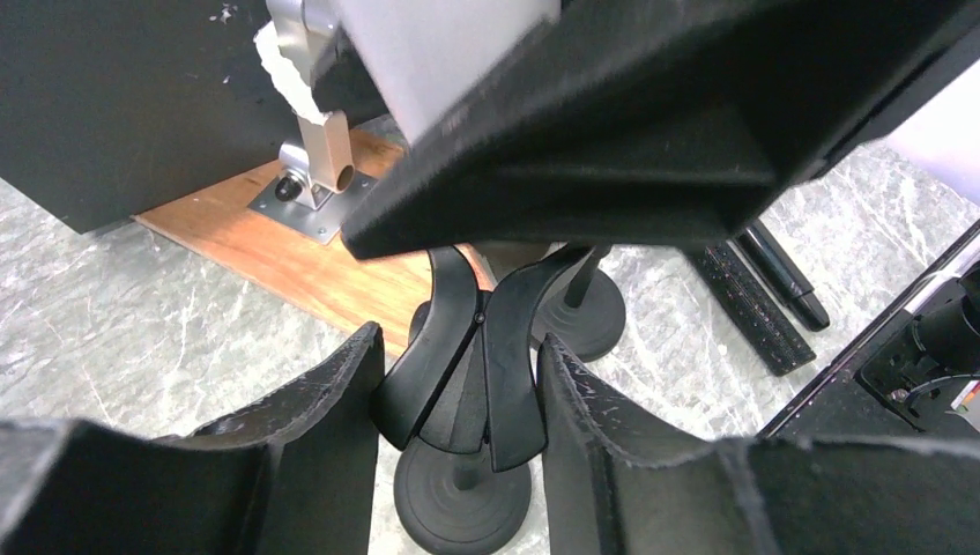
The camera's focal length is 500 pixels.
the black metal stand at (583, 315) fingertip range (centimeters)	34.1
